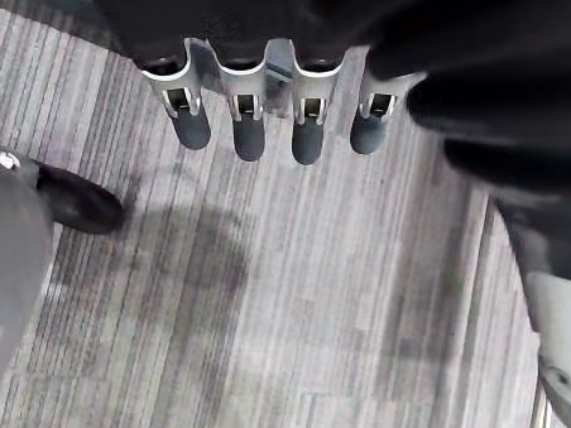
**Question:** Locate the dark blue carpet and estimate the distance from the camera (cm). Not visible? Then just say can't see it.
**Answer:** can't see it

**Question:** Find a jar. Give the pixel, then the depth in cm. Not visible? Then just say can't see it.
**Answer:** can't see it

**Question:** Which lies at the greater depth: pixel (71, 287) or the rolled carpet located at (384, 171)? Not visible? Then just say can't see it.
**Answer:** can't see it

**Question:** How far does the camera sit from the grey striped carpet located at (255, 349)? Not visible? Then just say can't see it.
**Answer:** Maybe 59.5 centimeters.

